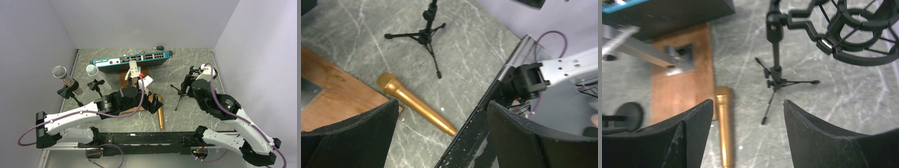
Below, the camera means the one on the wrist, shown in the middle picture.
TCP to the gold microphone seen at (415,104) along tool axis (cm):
11.5
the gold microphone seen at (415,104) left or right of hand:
left
